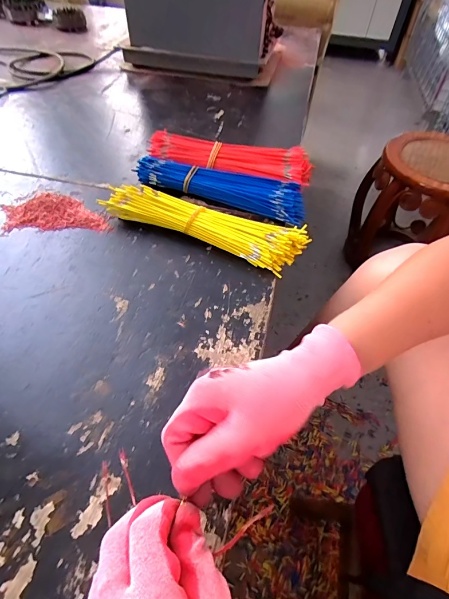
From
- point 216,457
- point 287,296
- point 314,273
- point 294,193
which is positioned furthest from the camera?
point 314,273

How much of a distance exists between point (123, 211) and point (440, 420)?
0.46m

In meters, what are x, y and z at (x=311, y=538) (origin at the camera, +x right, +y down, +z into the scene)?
(0.179, 0.491, 0.708)

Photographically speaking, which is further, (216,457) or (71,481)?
(71,481)

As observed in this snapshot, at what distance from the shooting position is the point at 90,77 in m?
0.79

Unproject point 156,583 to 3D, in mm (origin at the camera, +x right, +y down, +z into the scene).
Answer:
(-33, 137, 166)

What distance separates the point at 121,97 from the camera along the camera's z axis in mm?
725

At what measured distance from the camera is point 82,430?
303 millimetres

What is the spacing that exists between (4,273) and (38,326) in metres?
0.10

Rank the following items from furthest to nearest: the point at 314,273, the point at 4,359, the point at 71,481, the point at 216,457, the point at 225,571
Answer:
the point at 314,273 → the point at 225,571 → the point at 4,359 → the point at 71,481 → the point at 216,457

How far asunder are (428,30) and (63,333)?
2484 mm

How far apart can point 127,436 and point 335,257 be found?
1.09 metres

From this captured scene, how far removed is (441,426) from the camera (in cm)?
38.4

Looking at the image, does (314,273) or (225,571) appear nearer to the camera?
(225,571)

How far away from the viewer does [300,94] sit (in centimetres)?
76.5

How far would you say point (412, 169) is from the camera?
35.59 inches

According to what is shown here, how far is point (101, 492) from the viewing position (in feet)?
0.89

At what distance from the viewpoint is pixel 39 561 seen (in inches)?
9.67

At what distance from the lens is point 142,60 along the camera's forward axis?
30.94 inches

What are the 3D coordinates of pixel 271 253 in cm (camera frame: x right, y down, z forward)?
(5.7, -5.5, 41.4)

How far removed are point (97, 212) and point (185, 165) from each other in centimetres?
14.5

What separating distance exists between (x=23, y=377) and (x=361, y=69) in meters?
2.65
